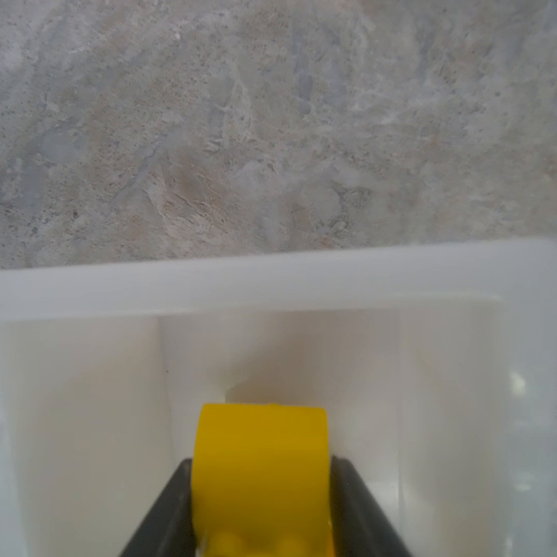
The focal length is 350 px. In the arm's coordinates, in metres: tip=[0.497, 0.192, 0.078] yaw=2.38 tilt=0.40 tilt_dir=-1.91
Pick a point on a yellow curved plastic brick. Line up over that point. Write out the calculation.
Yellow curved plastic brick: pixel (261, 449)
Spot straight below the gripper: (263, 479)
Error right in the image ≈ 0.001 m
Error up in the image ≈ 0.013 m
Image right, in the arm's axes = (cos(yaw), sin(yaw)) = (cos(2.38), sin(2.38)) = (-0.724, 0.690)
Image up, in the arm's axes = (-sin(yaw), cos(yaw)) = (-0.690, -0.724)
Move = error right × image right + error up × image up = 0.001 × (-0.724, 0.690) + 0.013 × (-0.690, -0.724) = (-0.010, -0.009) m
New position = tip + move = (0.497, 0.192) + (-0.010, -0.009) = (0.487, 0.183) m
Distance to move = √((-0.010)² + (-0.009)²) = 0.013 m
Lined up to begin with (within 0.02 m)? 0.013 < 0.02, so yes
